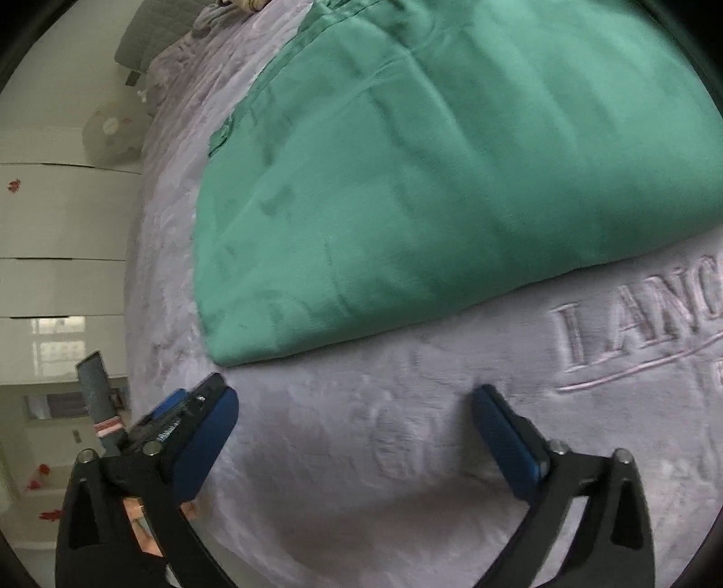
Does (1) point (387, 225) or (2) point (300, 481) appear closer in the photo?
(1) point (387, 225)

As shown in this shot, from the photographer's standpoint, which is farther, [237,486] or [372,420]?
[237,486]

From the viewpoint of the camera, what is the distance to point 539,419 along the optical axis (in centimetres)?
9.4

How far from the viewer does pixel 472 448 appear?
11.5cm

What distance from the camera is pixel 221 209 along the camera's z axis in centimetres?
24.1

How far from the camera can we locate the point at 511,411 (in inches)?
3.40

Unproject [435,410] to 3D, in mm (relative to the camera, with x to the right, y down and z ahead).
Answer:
(40, 53, 128)

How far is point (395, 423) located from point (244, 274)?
152mm

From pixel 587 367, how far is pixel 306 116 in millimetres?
229

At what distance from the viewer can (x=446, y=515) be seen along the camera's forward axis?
117mm

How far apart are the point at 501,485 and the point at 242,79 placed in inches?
21.48

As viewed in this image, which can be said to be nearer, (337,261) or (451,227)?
(451,227)

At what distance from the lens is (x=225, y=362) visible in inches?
9.16

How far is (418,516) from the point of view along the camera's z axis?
0.416ft

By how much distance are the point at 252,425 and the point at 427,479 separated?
0.537 feet

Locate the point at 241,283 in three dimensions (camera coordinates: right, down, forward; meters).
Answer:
(-0.089, -0.016, 0.205)

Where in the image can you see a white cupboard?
[59, 253]

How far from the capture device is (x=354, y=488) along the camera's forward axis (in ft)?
0.510
